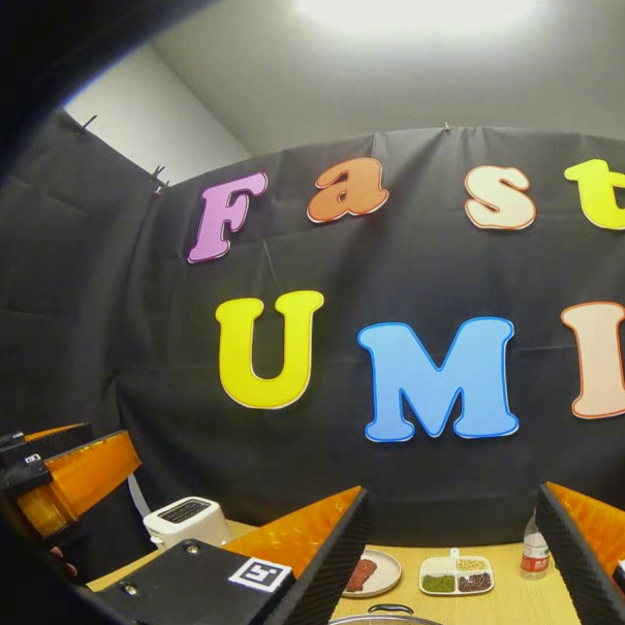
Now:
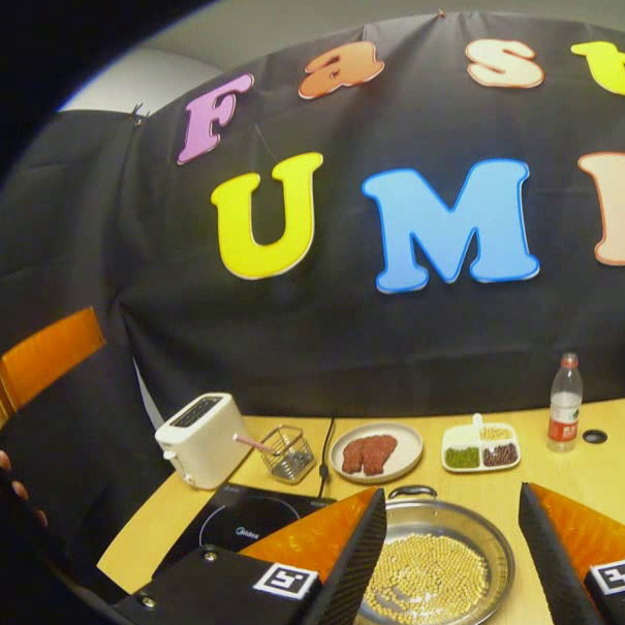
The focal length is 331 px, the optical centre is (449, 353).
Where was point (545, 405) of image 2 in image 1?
[519, 542]
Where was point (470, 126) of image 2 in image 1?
[463, 275]
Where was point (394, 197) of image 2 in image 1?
[386, 352]
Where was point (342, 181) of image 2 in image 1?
[340, 326]
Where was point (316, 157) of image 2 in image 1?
[317, 297]
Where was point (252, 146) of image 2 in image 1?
[259, 266]
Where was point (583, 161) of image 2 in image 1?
[565, 314]
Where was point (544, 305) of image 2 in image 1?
[522, 457]
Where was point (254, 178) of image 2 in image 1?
[258, 304]
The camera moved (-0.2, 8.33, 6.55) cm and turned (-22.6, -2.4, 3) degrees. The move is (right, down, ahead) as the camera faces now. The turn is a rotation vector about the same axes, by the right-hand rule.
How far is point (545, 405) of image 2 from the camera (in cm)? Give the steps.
In image 1: (519, 542)
Lens distortion: too large to triangulate
Estimated depth ≈ 79.3 cm
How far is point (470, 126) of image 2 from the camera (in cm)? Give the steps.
In image 1: (463, 275)
Lens distortion: too large to triangulate
Estimated depth ≈ 54.4 cm
